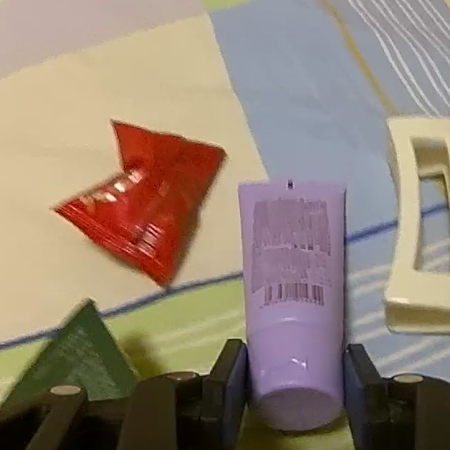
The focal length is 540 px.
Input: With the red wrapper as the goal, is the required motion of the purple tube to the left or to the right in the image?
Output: left
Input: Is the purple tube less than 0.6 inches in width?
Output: no
